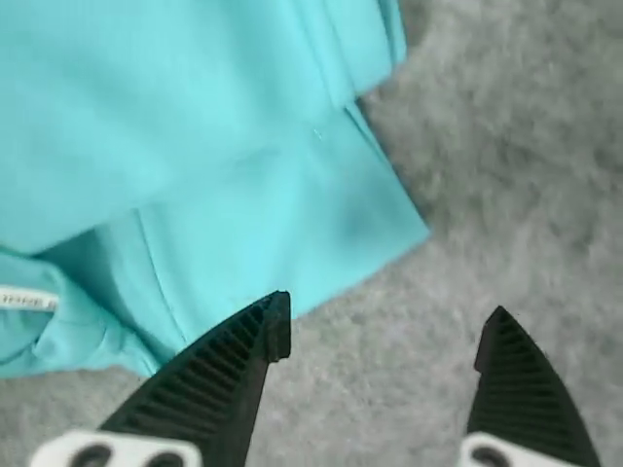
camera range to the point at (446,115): 5.4 in
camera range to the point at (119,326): 6.2 in
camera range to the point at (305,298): 6.4 in
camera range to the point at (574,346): 6.8 in
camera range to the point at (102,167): 5.2 in
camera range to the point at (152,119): 5.0 in
